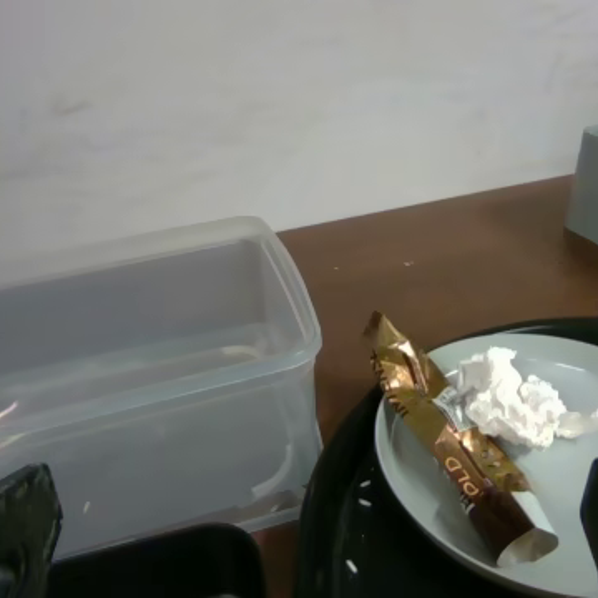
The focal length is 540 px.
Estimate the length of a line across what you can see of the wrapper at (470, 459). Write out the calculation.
Actual size ≈ 16.8 cm
Opposite edges: (372, 316), (537, 558)
Apparent size = sqrt((537 - 372)^2 + (558 - 316)^2) = 293 px
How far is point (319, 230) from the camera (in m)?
0.638
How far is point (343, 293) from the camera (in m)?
0.507
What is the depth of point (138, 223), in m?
0.595
